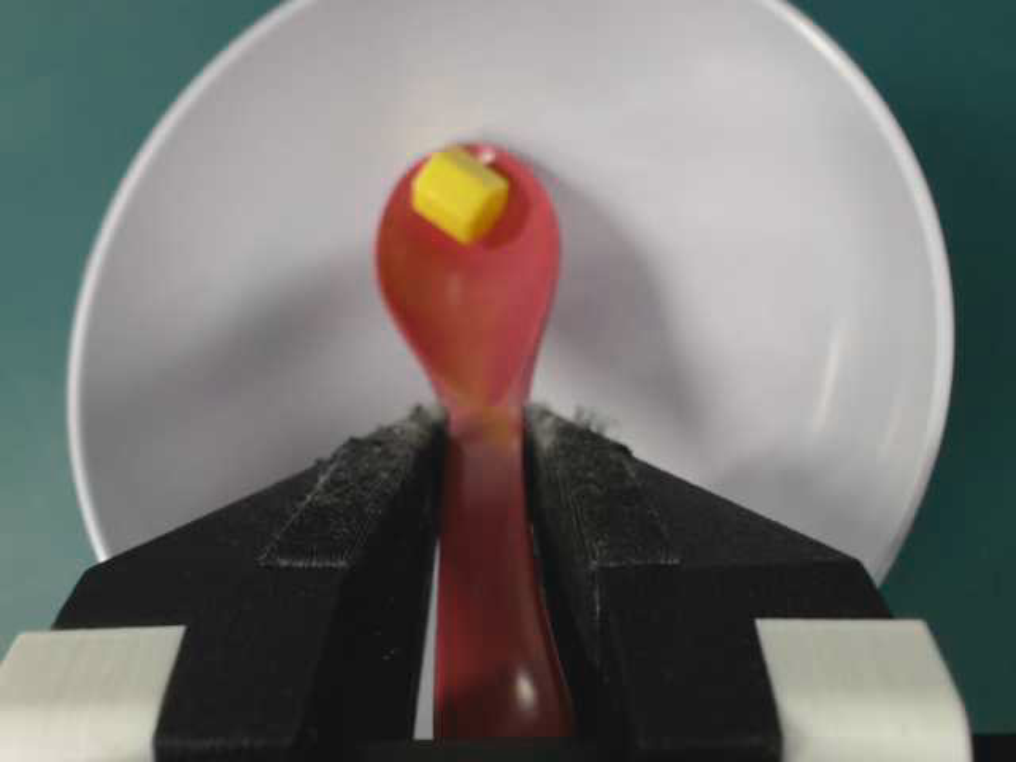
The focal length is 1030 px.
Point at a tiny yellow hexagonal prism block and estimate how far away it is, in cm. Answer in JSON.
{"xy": [461, 194], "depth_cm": 20.1}
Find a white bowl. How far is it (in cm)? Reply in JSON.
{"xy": [724, 238], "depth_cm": 20.9}
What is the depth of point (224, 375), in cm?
21.0
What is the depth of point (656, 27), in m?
0.194
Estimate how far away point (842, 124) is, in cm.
17.3
